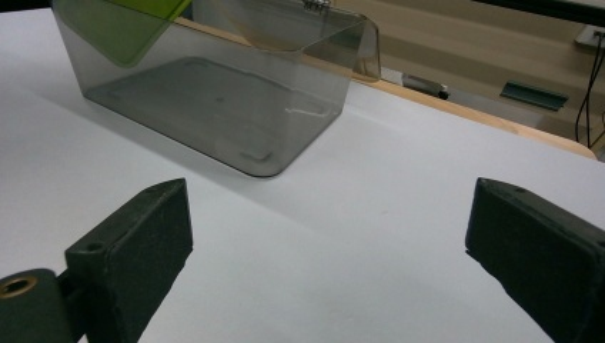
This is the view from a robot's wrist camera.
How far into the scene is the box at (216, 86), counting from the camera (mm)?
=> Somewhere near 205 mm.
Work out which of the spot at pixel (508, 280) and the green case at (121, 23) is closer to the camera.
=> The spot at pixel (508, 280).
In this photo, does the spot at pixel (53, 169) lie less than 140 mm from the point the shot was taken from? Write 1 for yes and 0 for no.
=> 0
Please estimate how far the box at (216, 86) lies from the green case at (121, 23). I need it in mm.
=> Somewhere around 84 mm.
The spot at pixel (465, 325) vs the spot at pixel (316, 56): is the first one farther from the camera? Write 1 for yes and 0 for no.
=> 0
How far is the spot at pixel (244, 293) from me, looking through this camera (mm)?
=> 165 mm from the camera.
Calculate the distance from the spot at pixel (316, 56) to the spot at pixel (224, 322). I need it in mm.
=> I get 170 mm.
